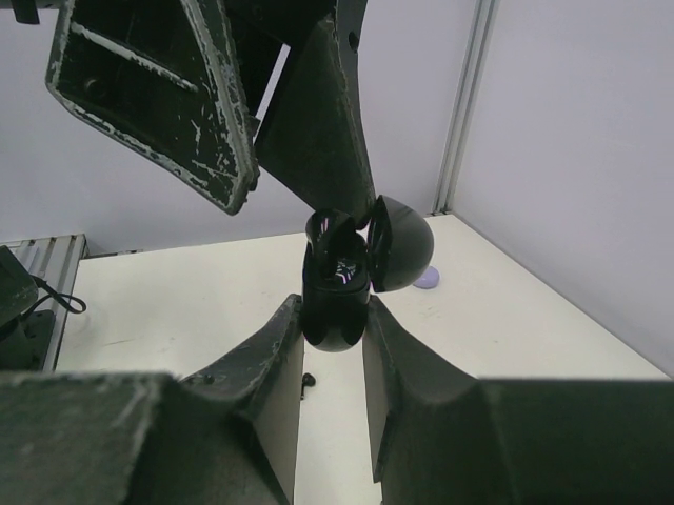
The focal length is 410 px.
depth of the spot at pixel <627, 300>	57.5cm
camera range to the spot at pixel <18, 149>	59.8cm
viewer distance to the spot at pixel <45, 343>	47.3cm
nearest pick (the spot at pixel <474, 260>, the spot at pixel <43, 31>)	the spot at pixel <43, 31>
